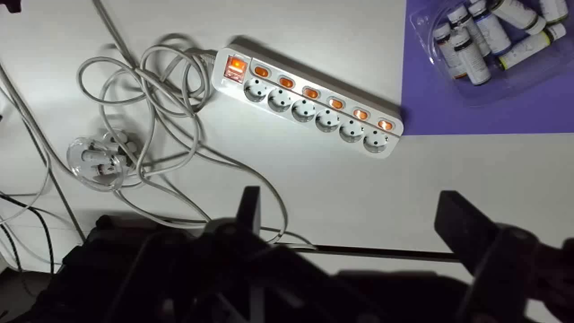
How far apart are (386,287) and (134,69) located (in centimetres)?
59.4

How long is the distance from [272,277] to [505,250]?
7.3 cm

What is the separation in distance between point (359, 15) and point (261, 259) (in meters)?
0.471

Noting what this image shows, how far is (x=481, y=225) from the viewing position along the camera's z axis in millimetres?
127

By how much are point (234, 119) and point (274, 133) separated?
77 mm

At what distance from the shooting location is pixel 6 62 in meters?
0.643

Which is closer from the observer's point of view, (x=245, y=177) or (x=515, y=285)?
(x=515, y=285)

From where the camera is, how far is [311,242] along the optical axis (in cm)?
70.8

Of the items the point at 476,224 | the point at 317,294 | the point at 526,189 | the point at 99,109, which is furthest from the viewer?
the point at 99,109

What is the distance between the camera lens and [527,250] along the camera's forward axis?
0.346ft

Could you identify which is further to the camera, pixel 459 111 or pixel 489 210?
pixel 489 210

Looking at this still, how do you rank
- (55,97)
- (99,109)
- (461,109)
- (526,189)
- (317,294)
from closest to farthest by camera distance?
(317,294) → (461,109) → (526,189) → (99,109) → (55,97)

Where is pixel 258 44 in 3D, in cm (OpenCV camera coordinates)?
(-4.9, -19.1, 52.9)

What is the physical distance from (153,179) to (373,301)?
2.321 ft

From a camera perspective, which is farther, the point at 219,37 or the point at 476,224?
the point at 219,37

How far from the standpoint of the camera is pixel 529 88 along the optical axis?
0.478 metres

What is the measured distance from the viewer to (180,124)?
2.067ft

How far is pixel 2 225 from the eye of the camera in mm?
900

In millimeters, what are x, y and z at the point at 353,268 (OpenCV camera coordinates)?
(139, 230, 717)

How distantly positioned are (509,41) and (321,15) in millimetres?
253

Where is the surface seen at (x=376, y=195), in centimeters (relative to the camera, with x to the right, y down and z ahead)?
(16.4, 6.1, 62.1)

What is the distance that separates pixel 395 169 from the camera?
0.587 metres

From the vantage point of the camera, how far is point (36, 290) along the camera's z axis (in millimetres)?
950
